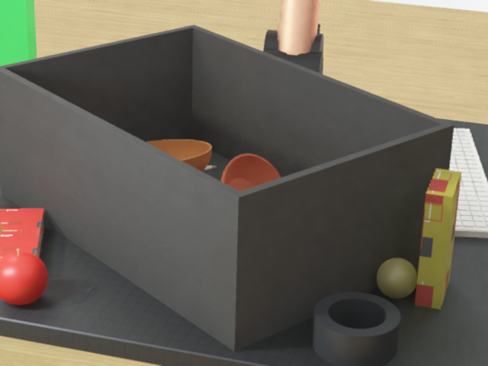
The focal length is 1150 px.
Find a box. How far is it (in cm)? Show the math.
Location: (438, 238)
Endpoints: (429, 307), (445, 170)
Size in pixels = √((445 - 429)² + (307 - 170)²) = 138 px
True size ≈ 19.2 cm
Depth = focal length × true size / size in pixels = 1150 × 19.2 / 138 = 160.0 cm
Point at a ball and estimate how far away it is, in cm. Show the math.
Location: (396, 277)
Endpoints: (396, 258), (396, 298)
Size in pixels = 298 - 258 = 40 px
True size ≈ 5.6 cm
Depth = focal length × true size / size in pixels = 1150 × 5.6 / 40 = 161.0 cm
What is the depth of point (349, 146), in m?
1.796
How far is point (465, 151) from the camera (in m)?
2.076
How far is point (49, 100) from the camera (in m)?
1.695
